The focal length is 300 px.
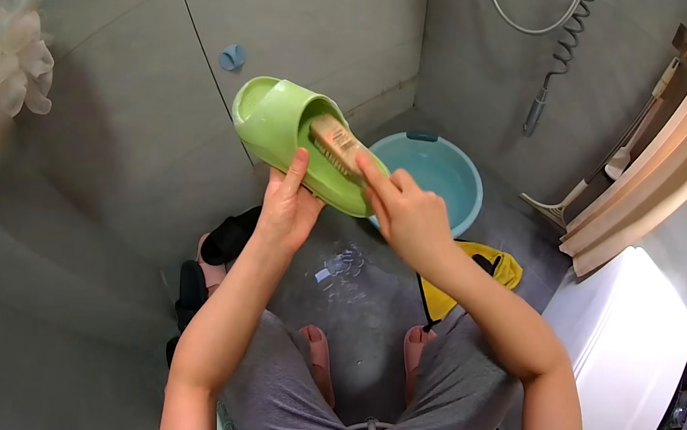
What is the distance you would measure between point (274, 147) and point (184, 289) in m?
0.643

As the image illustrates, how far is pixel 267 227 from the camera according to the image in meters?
0.332

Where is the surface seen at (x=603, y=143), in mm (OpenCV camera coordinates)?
(699, -169, 553)

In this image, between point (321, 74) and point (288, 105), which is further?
point (321, 74)

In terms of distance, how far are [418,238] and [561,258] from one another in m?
0.834

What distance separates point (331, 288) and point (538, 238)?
70.0cm

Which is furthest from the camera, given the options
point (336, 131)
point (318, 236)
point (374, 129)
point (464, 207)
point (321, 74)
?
point (374, 129)

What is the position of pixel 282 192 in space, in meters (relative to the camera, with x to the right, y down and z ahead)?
(-0.070, -0.026, 0.339)

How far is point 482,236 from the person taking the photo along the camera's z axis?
0.896 metres

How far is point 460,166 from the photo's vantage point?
0.848 metres

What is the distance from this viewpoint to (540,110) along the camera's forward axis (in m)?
0.651

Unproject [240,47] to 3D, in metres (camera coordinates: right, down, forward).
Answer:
(-0.224, -0.355, 0.540)

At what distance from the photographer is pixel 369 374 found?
27.84 inches

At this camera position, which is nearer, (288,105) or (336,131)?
(288,105)

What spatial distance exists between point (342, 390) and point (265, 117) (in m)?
0.681

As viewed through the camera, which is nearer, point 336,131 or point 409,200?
point 409,200

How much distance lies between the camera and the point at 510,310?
0.277 metres

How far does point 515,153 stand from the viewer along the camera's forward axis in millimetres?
814

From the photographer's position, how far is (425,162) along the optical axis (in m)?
0.907

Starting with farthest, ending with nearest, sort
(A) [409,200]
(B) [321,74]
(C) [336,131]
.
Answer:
(B) [321,74]
(C) [336,131]
(A) [409,200]

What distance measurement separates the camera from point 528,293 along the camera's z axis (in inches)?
30.15

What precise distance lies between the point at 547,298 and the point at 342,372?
0.653 meters

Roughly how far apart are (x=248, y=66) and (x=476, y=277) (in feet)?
2.013
